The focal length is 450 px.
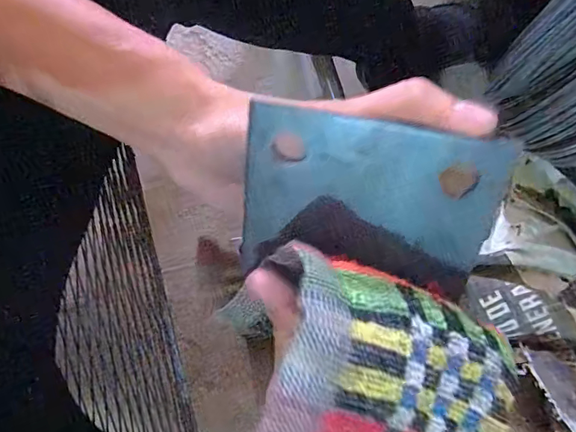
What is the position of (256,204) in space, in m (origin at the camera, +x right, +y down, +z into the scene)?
(-0.013, -0.005, 0.192)

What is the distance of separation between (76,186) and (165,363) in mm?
203

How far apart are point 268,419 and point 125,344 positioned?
1.114 ft

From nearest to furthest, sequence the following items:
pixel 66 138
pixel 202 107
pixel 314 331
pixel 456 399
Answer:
pixel 314 331
pixel 456 399
pixel 202 107
pixel 66 138

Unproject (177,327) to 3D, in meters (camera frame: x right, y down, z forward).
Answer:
(-0.090, 0.091, 0.372)

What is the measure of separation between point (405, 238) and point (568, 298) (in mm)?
416

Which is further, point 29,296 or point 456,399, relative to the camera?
point 29,296

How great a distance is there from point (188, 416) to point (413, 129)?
312 millimetres

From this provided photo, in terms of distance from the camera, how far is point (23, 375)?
1.490 feet

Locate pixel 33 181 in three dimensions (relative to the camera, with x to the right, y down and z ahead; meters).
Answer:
(-0.243, -0.033, 0.445)

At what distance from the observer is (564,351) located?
49.1 centimetres

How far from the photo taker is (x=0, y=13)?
199mm

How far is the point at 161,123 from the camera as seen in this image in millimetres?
206

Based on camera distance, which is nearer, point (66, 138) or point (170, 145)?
point (170, 145)

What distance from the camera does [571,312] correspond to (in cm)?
46.2

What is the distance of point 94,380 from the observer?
0.465m

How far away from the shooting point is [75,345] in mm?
468

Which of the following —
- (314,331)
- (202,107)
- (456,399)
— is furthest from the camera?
(202,107)

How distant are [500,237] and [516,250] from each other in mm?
22

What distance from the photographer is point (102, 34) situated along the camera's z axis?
20.1cm

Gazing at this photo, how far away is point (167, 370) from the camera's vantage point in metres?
0.388

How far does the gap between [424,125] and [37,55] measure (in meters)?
0.171
